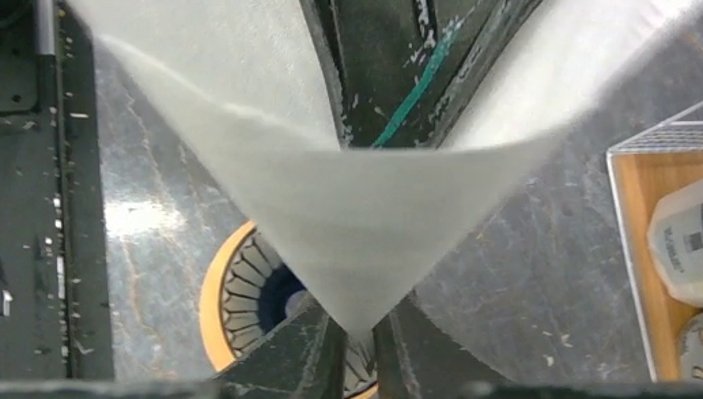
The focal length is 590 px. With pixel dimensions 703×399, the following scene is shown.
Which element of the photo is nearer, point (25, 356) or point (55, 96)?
point (25, 356)

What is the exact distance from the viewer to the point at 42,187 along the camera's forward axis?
0.46 meters

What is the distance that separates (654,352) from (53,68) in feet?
1.88

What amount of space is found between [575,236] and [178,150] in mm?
362

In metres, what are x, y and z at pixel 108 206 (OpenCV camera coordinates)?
(-0.192, 0.005, 0.469)

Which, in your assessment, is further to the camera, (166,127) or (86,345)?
(166,127)

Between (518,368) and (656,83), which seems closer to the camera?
(518,368)

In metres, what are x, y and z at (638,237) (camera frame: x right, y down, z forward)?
(0.268, 0.036, 0.538)

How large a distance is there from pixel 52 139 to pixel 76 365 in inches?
6.97

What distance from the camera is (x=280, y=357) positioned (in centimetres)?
8.7

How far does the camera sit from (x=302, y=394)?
0.235 feet

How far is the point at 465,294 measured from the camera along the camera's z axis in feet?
1.65

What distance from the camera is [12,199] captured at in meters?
0.45

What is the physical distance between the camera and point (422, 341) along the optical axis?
93 millimetres

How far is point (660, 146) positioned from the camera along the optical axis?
1.857 ft

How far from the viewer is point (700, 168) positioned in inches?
22.12

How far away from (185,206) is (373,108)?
0.39 metres

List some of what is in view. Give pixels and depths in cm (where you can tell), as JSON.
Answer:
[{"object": "filter", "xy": [337, 192]}, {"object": "white jar", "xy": [691, 238], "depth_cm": 48.0}]
